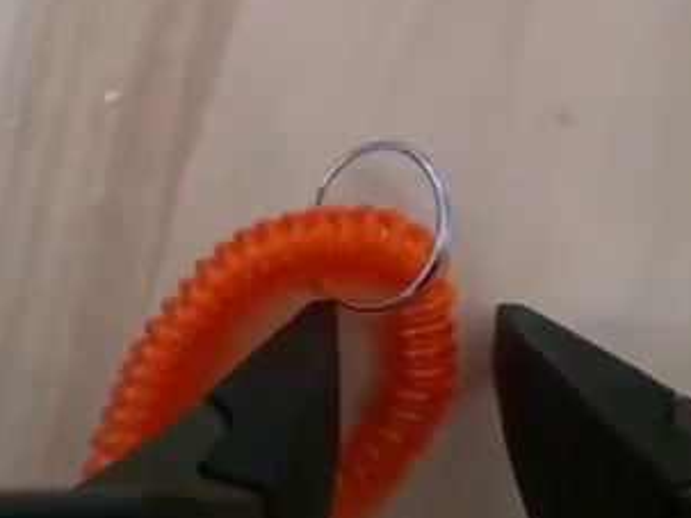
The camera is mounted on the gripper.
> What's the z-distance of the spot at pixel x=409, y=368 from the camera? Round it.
10 centimetres
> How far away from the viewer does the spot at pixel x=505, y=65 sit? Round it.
11 centimetres
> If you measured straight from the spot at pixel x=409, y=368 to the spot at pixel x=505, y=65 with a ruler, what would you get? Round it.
5 centimetres
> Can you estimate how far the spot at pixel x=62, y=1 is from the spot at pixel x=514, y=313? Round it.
8 centimetres
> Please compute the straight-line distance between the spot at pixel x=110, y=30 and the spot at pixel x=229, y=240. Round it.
4 centimetres
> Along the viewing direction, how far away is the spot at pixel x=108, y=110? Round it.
10 centimetres
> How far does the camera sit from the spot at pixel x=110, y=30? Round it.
10 centimetres
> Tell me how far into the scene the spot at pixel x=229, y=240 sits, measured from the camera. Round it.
10 centimetres
